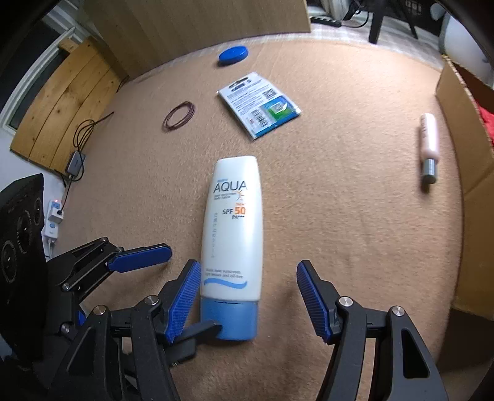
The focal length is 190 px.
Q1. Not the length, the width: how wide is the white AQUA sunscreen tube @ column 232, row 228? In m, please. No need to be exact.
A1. 0.04 m

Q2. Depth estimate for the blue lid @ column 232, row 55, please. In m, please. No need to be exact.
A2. 0.23 m

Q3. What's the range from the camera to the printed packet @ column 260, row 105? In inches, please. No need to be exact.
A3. 7 in

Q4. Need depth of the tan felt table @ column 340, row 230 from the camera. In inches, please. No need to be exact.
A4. 5 in

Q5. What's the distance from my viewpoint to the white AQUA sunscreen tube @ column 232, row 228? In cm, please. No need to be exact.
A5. 13 cm

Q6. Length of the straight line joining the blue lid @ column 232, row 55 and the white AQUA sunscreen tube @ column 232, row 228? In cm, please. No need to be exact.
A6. 28 cm

